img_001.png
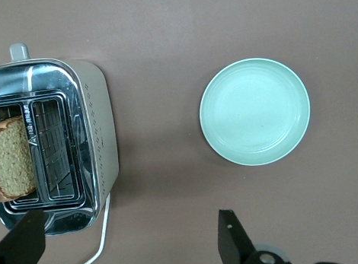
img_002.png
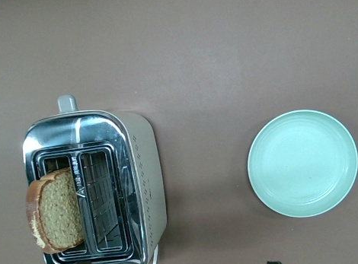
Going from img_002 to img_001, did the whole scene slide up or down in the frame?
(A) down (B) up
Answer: B
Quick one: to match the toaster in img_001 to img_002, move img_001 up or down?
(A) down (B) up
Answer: A
